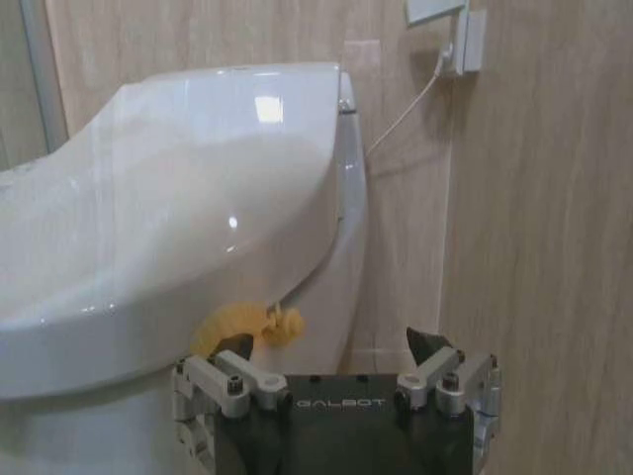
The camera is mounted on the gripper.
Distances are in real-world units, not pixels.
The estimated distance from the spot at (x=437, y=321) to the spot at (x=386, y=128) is 16.1 inches.
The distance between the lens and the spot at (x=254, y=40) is 31.2 inches.
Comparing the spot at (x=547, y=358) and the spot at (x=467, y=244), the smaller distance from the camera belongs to the spot at (x=547, y=358).
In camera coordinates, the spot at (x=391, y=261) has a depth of 33.5 inches.
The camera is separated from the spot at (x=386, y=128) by 31.6 inches.
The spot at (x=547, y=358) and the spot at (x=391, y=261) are 16.3 inches apart.
